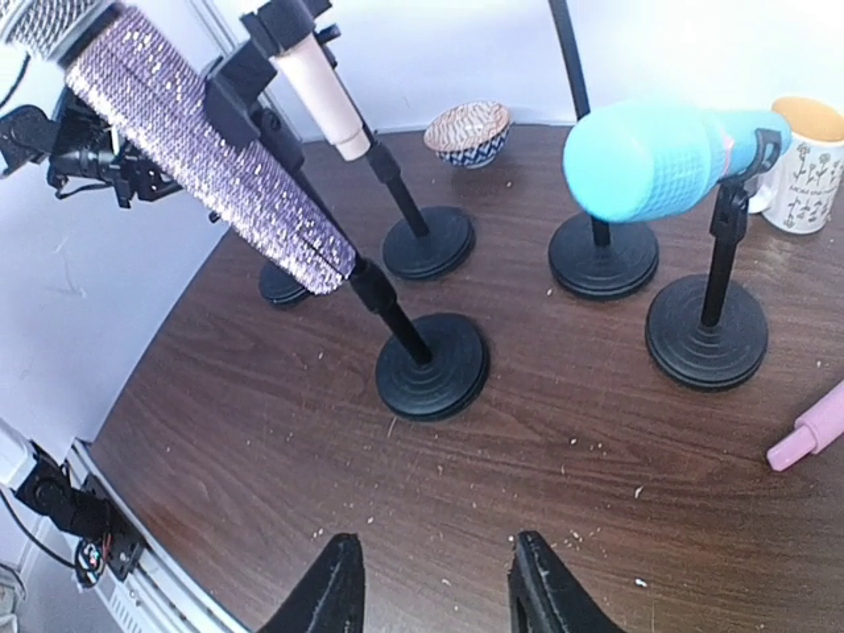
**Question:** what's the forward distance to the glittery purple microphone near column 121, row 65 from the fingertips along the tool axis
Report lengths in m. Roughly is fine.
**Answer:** 0.08

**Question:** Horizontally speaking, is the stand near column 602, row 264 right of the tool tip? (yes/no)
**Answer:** Yes.

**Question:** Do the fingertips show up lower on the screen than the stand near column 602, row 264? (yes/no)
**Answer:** Yes.

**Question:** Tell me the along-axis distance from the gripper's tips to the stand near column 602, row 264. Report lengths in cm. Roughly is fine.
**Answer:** 32

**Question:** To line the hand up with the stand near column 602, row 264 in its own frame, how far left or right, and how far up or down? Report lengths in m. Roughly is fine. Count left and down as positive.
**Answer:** [-0.16, +0.03]

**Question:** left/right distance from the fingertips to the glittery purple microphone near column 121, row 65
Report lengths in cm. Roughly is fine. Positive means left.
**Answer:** +12

